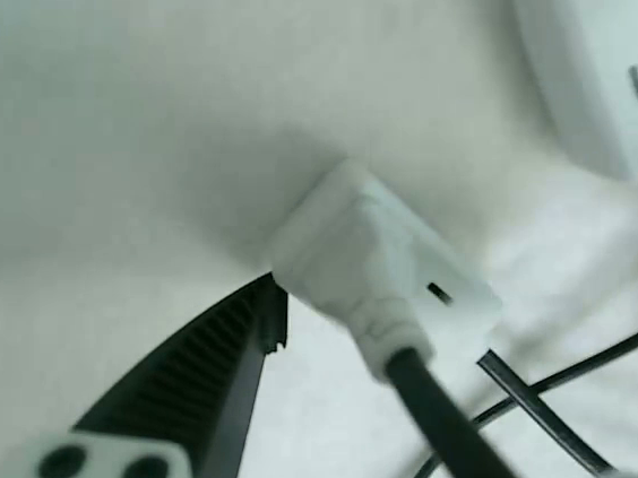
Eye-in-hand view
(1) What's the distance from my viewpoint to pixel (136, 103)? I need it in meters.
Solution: 0.110 m
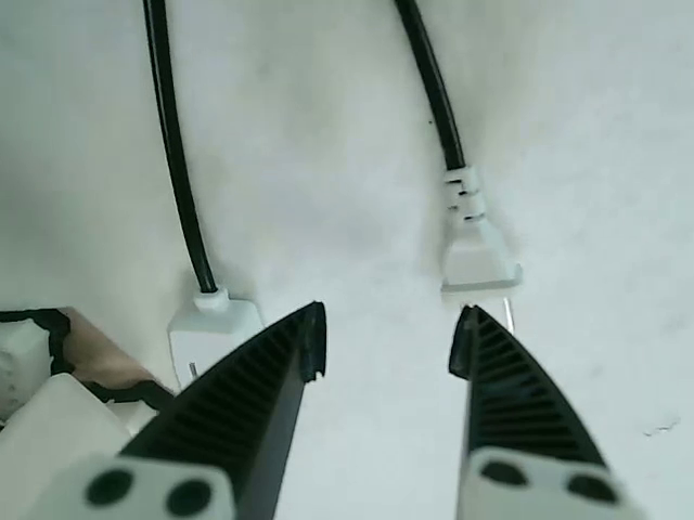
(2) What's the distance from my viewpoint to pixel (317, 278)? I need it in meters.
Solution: 0.170 m
